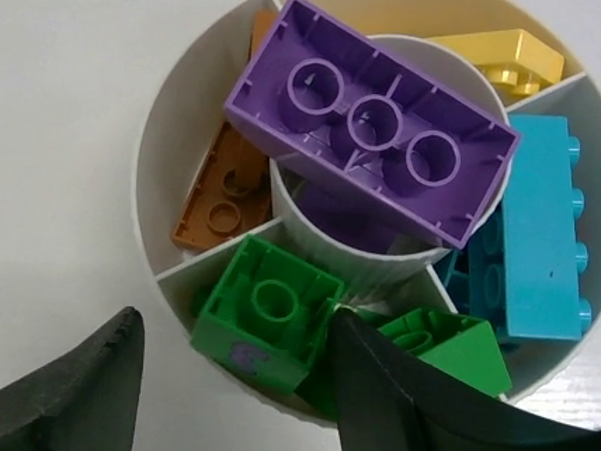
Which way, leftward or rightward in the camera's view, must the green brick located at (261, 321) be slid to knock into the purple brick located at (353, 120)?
rightward
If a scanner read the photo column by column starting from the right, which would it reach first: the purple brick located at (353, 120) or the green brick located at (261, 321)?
the purple brick
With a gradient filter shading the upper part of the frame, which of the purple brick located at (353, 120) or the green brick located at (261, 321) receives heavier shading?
the purple brick
